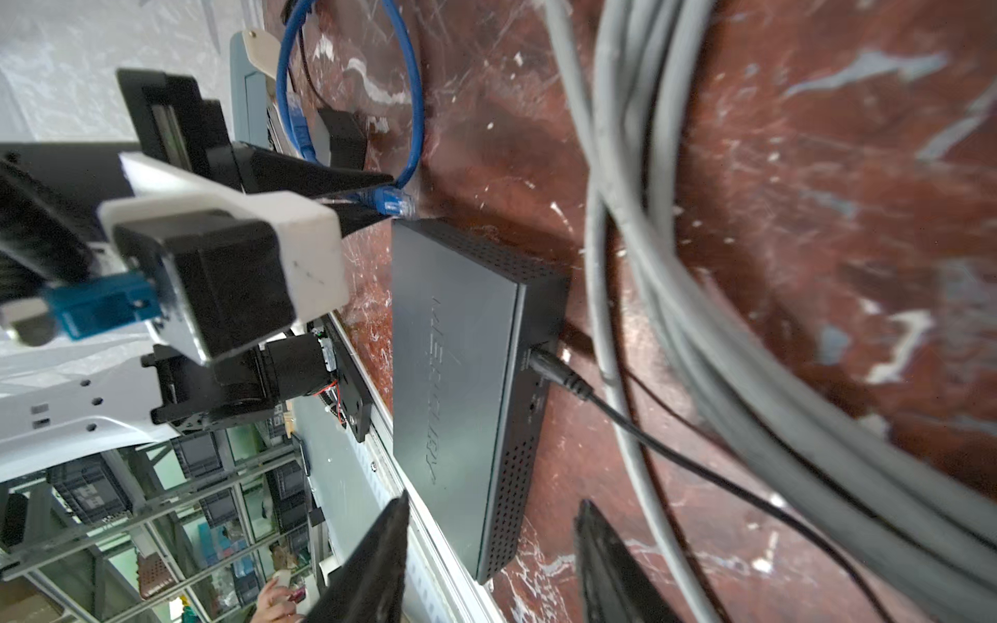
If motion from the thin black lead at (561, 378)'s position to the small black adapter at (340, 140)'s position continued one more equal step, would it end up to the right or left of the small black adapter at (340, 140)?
left
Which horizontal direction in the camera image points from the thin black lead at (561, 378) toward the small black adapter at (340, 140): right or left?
left
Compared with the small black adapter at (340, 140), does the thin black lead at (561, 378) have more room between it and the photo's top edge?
yes
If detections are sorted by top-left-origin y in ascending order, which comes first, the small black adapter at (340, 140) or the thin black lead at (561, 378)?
the small black adapter
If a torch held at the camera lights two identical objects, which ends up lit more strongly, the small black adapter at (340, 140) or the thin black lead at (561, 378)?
the thin black lead
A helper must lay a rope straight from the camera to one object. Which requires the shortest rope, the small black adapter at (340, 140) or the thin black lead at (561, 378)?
the thin black lead
